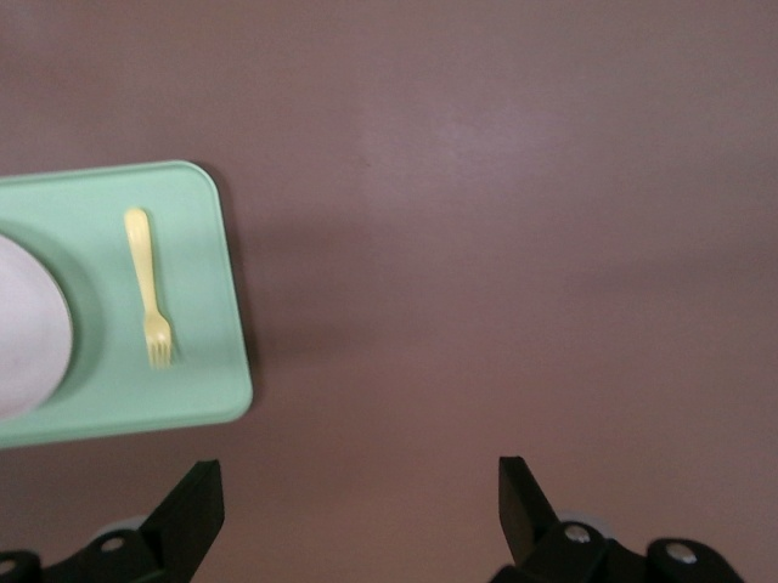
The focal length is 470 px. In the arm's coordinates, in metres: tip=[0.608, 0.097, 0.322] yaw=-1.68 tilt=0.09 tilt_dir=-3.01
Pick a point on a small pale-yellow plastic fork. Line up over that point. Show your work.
Small pale-yellow plastic fork: at (158, 333)
Going straight down, the gripper lands at: (371, 287)
Gap right in the image: about -0.216 m
Gap up in the image: about -0.043 m
Image right, in the arm's axes = (cos(yaw), sin(yaw)) = (cos(-1.68), sin(-1.68)) = (-0.109, -0.994)
Image up, in the arm's axes = (-sin(yaw), cos(yaw)) = (0.994, -0.109)
Move = gap right * image right + gap up * image up = -0.216 * (-0.109, -0.994) + (-0.043) * (0.994, -0.109) = (-0.019, 0.219) m
Goal = tip + move = (0.608, 0.097) + (-0.019, 0.219) = (0.589, 0.316) m
Distance to move = sqrt((-0.019)^2 + 0.219^2) = 0.220 m
Lined up already (within 0.02 m)? 0.220 >= 0.02, so no
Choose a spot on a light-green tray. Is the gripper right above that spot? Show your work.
Light-green tray: at (66, 215)
Going straight down, the gripper lands at: (371, 287)
Gap right in the image: about -0.291 m
Gap up in the image: about 0.076 m
Image right, in the arm's axes = (cos(yaw), sin(yaw)) = (cos(-1.68), sin(-1.68)) = (-0.109, -0.994)
Image up, in the arm's axes = (-sin(yaw), cos(yaw)) = (0.994, -0.109)
Move = gap right * image right + gap up * image up = -0.291 * (-0.109, -0.994) + 0.076 * (0.994, -0.109) = (0.107, 0.281) m
Goal = tip + move = (0.608, 0.097) + (0.107, 0.281) = (0.715, 0.378) m
Distance to move = sqrt(0.107^2 + 0.281^2) = 0.301 m
Lined up (within 0.02 m)? 0.301 >= 0.02, so no
